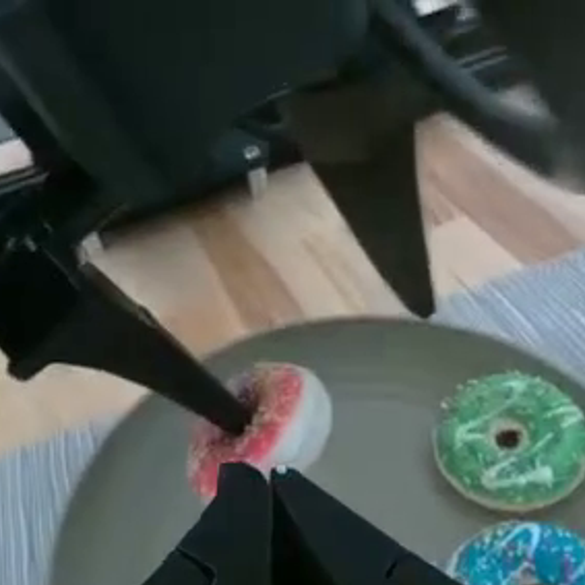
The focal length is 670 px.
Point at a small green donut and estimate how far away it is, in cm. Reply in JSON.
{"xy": [511, 433], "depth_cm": 22.5}
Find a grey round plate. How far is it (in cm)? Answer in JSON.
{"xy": [391, 364], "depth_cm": 26.6}
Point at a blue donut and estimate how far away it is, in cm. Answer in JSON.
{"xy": [528, 565], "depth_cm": 19.6}
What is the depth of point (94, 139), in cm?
9.4
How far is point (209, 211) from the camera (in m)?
0.40
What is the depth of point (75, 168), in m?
0.15
